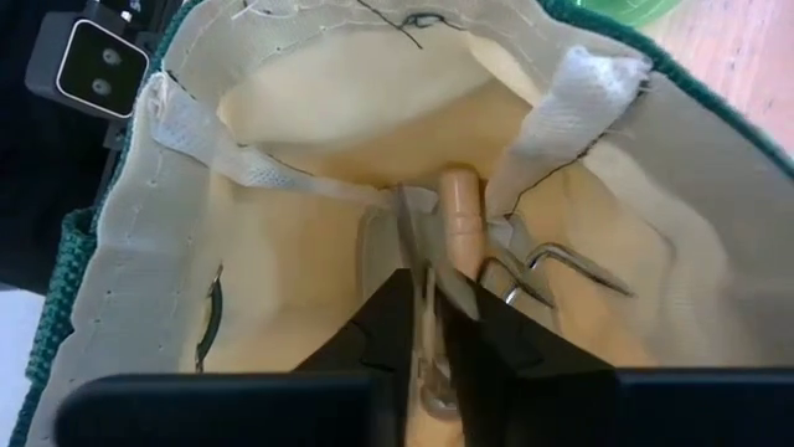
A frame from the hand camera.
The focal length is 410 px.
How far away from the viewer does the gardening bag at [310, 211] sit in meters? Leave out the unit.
0.117
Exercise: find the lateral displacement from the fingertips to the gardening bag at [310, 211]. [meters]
left: 0.035
